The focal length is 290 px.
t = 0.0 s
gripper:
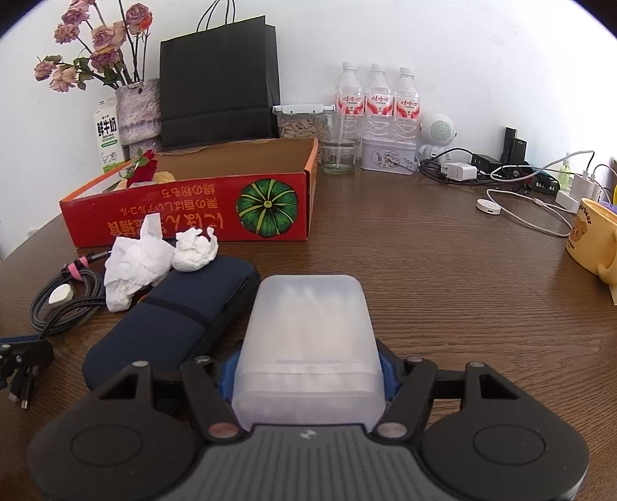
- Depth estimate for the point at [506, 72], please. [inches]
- approx. 17.2 in
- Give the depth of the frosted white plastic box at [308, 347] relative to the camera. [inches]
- approx. 4.3 in
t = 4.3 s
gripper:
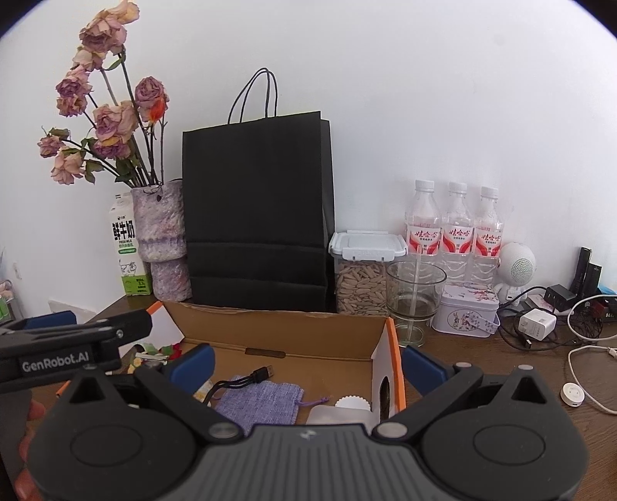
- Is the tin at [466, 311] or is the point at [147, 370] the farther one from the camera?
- the tin at [466, 311]
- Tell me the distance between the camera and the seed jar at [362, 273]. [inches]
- approx. 17.2 in
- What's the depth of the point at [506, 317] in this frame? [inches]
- approx. 16.9 in
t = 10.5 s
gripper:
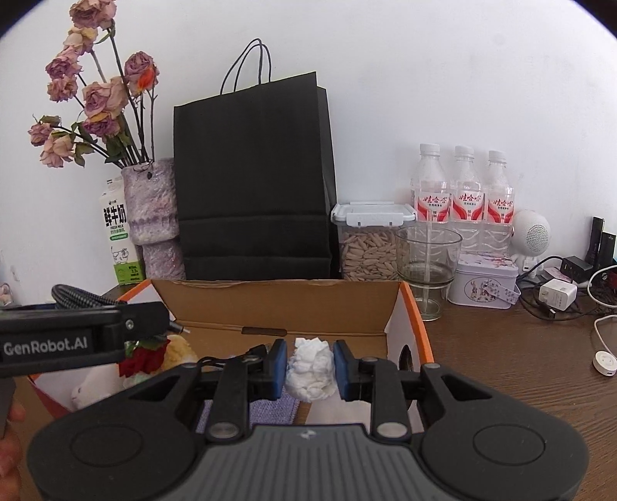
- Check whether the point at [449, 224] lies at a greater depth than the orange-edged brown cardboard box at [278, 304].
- yes
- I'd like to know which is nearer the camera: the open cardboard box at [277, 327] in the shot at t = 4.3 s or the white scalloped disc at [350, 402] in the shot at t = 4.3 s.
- the white scalloped disc
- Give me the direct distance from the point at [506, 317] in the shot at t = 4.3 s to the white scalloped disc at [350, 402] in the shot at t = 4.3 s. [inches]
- approx. 14.3 in
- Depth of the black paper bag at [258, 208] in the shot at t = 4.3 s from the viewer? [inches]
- approx. 17.0 in
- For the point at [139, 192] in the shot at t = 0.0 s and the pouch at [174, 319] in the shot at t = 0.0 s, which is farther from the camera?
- the point at [139, 192] in the shot at t = 0.0 s
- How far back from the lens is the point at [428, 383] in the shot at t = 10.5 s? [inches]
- approx. 3.0 in
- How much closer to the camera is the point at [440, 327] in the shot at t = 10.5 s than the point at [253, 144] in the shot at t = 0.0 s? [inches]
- 4.0 in
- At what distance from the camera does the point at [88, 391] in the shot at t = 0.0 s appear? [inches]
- approx. 5.4 in
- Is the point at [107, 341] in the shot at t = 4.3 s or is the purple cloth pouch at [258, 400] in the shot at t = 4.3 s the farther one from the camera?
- the purple cloth pouch at [258, 400] in the shot at t = 4.3 s
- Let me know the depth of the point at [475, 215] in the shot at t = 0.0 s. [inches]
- approx. 13.7 in
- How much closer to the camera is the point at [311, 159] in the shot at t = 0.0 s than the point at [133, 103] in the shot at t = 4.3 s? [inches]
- 1.7 in
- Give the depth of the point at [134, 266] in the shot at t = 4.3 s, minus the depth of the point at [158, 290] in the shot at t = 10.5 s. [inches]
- 7.7 in
